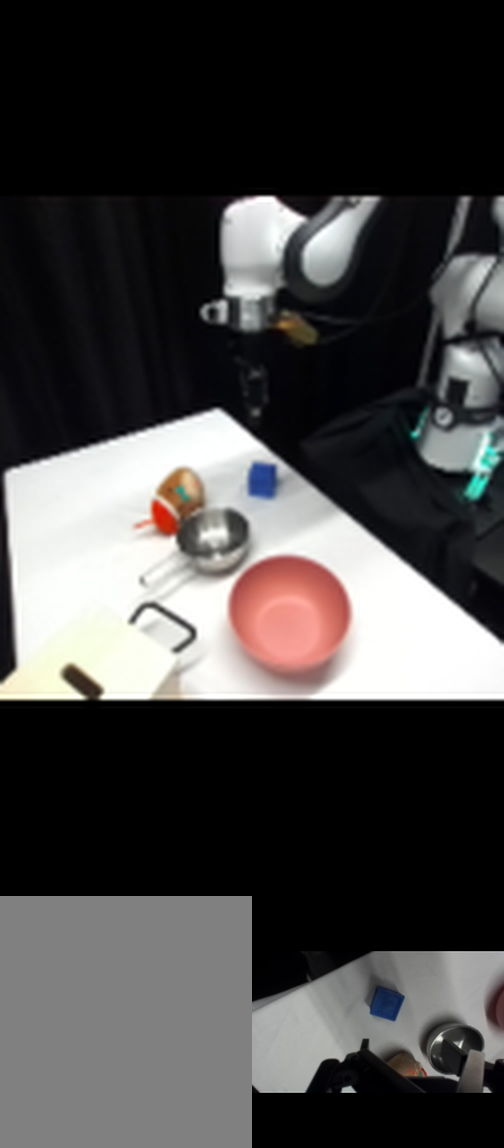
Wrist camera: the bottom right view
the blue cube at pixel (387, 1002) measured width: 59 millimetres
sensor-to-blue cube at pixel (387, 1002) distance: 271 millimetres
